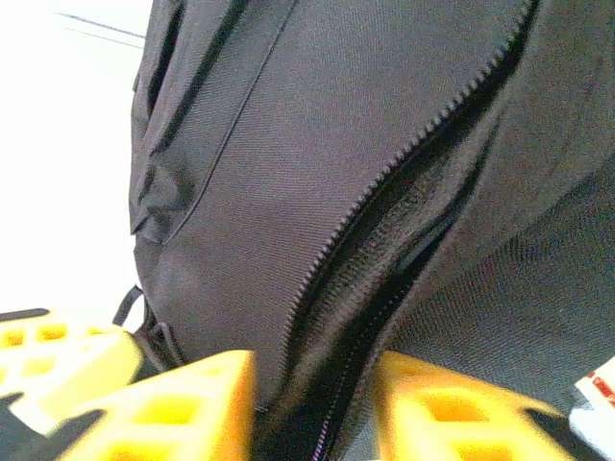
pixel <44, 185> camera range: 23 in
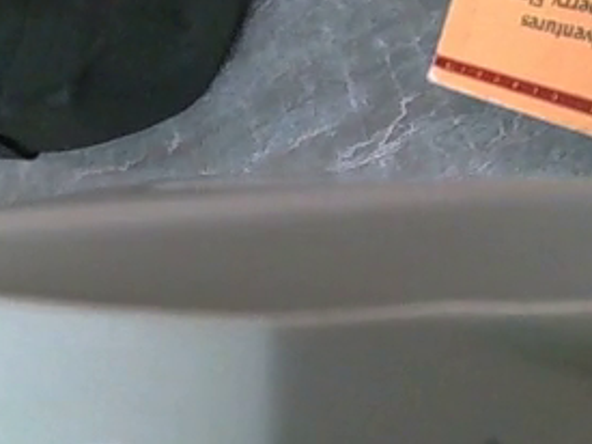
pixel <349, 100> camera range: 13 in
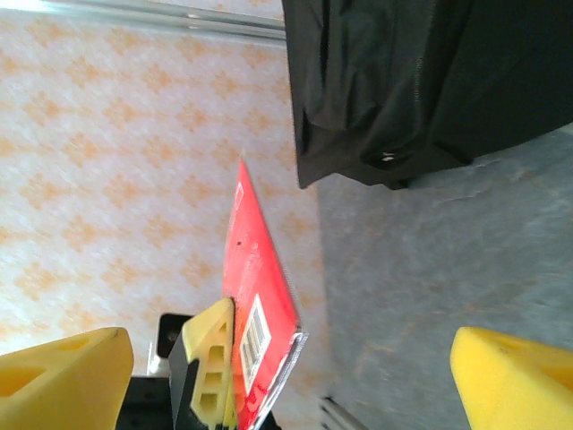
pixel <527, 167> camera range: 10 in
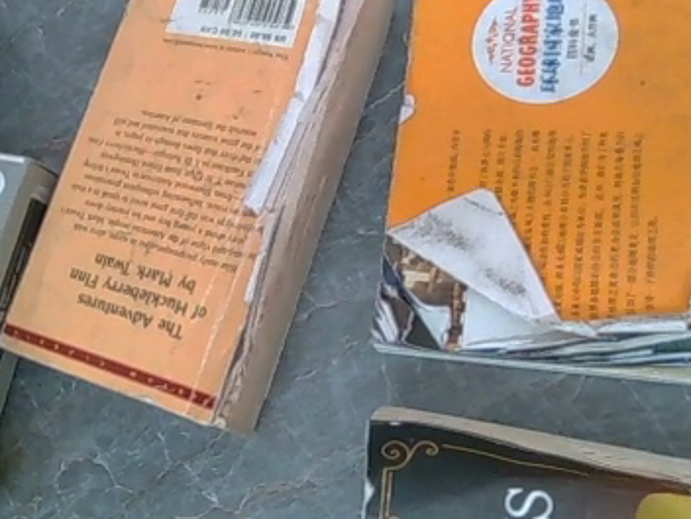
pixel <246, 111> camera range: 11 in
